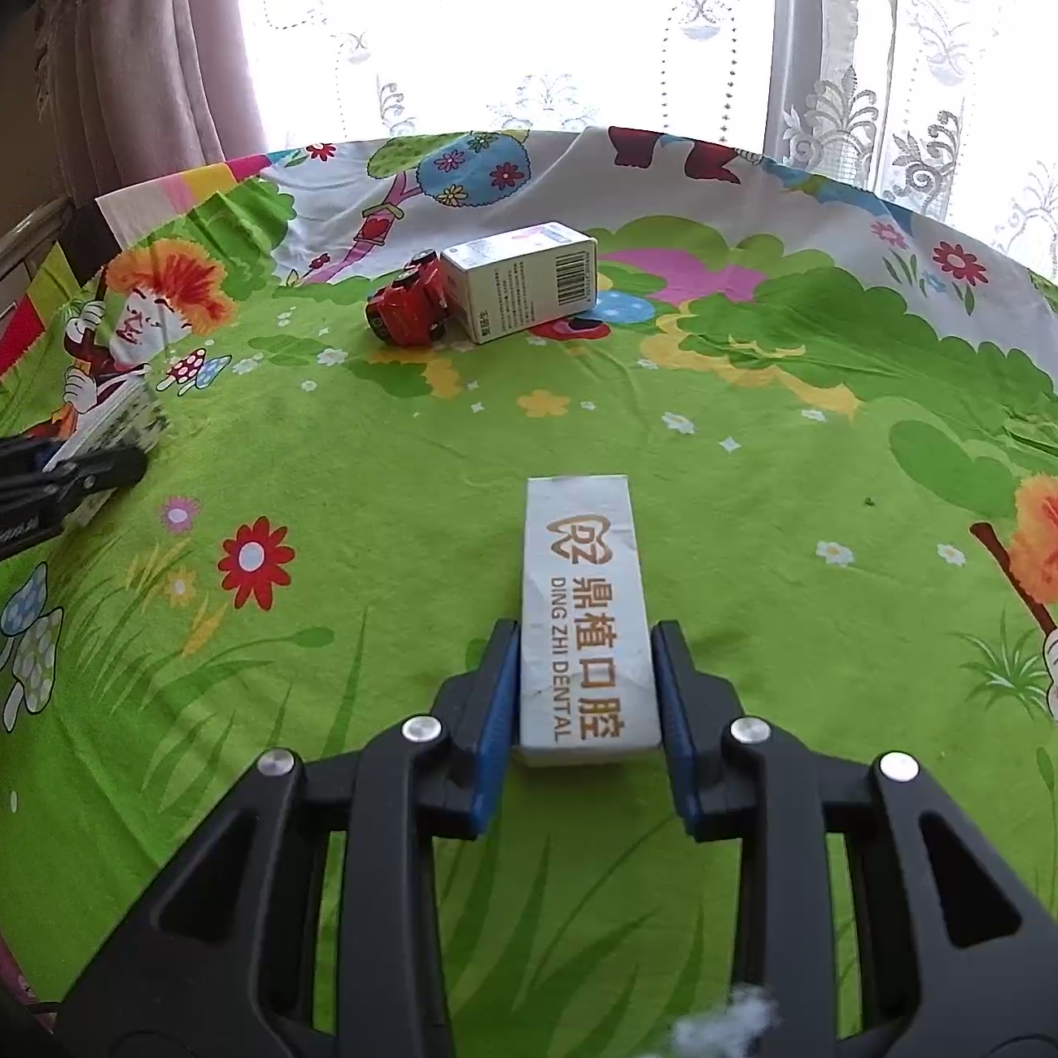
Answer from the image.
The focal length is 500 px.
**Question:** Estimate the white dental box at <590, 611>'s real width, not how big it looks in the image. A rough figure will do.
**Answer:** 3 cm

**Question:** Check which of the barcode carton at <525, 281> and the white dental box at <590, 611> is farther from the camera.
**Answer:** the barcode carton

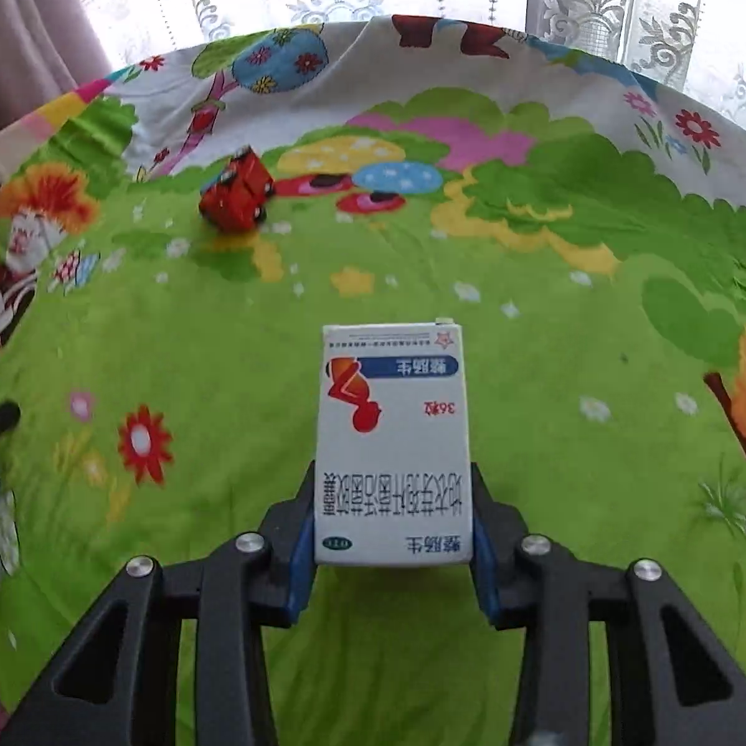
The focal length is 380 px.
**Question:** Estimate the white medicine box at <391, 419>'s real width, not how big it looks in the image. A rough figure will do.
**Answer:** 4 cm

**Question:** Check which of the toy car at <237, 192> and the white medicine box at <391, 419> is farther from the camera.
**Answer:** the toy car

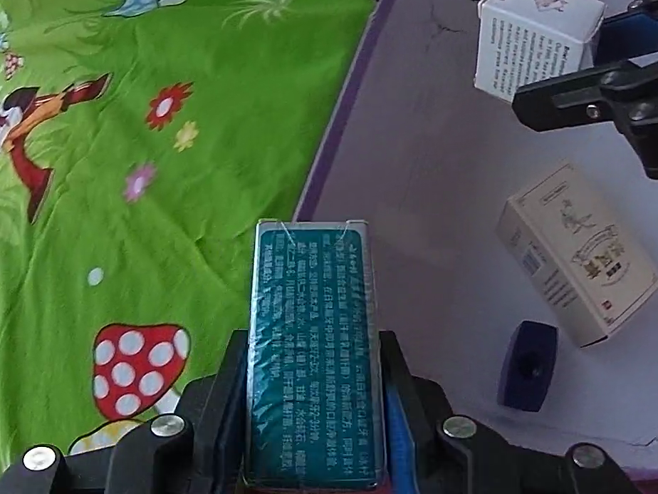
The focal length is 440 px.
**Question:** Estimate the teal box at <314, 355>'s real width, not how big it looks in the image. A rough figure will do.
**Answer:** 3 cm

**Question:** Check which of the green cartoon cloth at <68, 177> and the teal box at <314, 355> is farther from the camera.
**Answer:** the green cartoon cloth

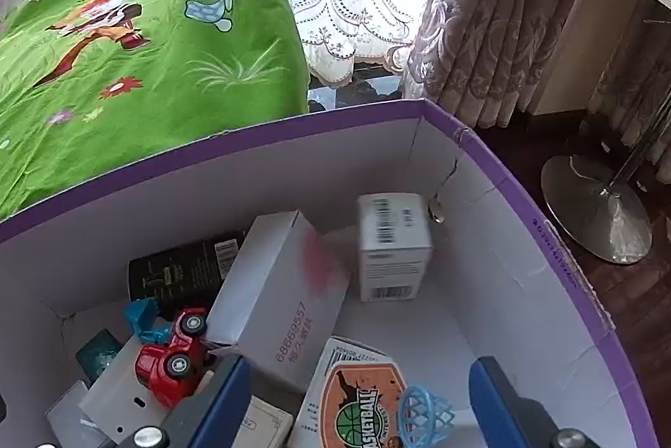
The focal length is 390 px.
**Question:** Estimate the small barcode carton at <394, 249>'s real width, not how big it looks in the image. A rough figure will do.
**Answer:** 4 cm

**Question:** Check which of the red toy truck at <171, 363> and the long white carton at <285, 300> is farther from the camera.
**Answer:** the long white carton

